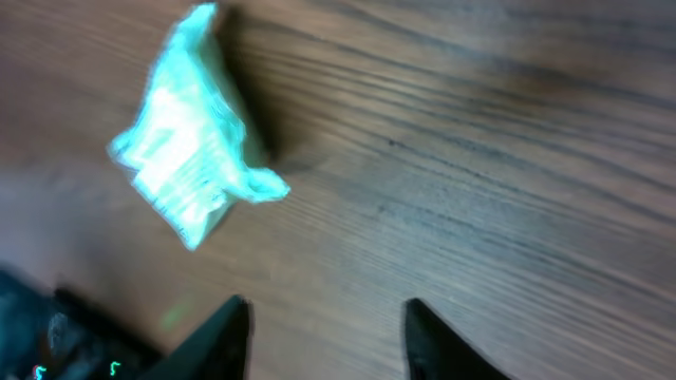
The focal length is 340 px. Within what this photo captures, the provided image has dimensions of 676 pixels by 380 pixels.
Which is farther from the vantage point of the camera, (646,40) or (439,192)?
(439,192)

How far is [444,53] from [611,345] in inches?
5.21

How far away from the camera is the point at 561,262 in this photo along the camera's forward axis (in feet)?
0.424

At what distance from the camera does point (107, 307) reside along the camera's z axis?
1.280 feet

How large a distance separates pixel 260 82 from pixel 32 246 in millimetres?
439

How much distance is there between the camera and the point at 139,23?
0.557ft

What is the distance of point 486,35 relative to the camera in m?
0.107

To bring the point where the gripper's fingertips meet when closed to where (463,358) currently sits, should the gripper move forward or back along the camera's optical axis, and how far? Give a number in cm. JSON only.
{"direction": "back", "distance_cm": 3.3}

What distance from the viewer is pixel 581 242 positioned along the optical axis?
123mm

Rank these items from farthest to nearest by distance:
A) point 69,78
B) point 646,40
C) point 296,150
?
point 69,78, point 296,150, point 646,40

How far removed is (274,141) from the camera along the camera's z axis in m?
0.166

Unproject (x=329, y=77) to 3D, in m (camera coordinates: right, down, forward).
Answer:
(-0.002, -0.044, 0.137)

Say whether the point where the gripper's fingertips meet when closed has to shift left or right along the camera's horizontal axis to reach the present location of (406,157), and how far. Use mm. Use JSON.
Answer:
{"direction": "right", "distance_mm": 29}

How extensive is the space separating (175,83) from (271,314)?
0.168 meters

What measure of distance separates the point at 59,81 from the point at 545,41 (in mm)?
276

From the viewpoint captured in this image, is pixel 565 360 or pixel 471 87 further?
pixel 565 360

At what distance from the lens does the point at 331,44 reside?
5.16 inches

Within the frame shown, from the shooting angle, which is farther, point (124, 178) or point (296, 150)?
point (124, 178)

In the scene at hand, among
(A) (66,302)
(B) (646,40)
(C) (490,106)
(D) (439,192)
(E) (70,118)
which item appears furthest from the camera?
(A) (66,302)

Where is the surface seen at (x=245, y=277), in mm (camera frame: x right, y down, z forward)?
(-60, 60, 231)

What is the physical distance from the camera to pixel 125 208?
0.865 ft

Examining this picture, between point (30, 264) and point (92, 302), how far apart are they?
13.1cm

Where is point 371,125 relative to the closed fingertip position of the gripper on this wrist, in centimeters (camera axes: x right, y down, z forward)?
(1.5, -6.0, 4.4)

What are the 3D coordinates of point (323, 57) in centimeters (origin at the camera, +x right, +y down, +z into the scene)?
(-0.4, -5.2, 13.5)

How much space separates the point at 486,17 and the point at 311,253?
13.7cm

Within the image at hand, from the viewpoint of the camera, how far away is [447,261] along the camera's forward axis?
0.500 feet

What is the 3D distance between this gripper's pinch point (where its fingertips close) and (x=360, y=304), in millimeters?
102
